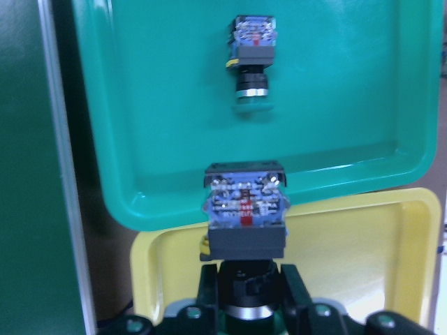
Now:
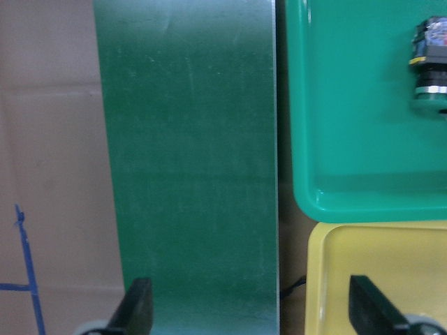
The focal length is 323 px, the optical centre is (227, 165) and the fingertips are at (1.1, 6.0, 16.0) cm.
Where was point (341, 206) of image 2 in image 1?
[163, 209]
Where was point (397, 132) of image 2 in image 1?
[223, 135]
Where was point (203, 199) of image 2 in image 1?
out of view
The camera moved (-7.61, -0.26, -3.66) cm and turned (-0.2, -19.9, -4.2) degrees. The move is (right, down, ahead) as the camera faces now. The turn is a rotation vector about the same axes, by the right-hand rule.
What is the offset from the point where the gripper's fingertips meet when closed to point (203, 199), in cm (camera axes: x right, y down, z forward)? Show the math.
In image 1: out of view, so can't triangulate
Estimated depth ≈ 28.9 cm
Right of the camera = (x − centre x) × depth ÷ focal length = (203 − 227) × 28.9 ÷ 323 = -2.1 cm
Down from the camera = (y − centre y) × depth ÷ focal length = (199 − 165) × 28.9 ÷ 323 = 3.0 cm
Offset = (right, down, depth) − fingertips = (-2.1, 3.0, 28.9) − (1.1, 6.0, 16.0) = (-3.2, -3.0, 12.9) cm
Between the fingers? no
